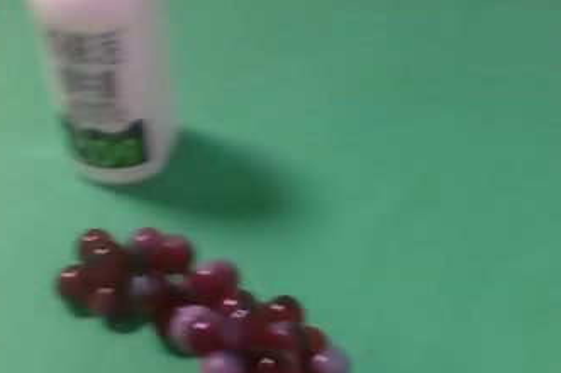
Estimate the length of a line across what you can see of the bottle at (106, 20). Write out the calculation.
Real size ≈ 5.4 cm
Edge pixels: (40, 30), (160, 13)
Size in pixels = √((160 − 40)² + (30 − 13)²) = 121 px
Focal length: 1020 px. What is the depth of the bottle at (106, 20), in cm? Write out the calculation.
Distance = focal length × real size ÷ size in pixels = 1020 × 5.4 ÷ 121 = 45.5 cm
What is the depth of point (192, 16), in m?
0.623
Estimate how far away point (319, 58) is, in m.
0.599
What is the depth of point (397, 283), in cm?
48.0
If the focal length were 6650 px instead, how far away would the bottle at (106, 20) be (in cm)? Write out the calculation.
Distance = focal length × real size ÷ size in pixels = 6650 × 5.4 ÷ 121 = 296.8 cm
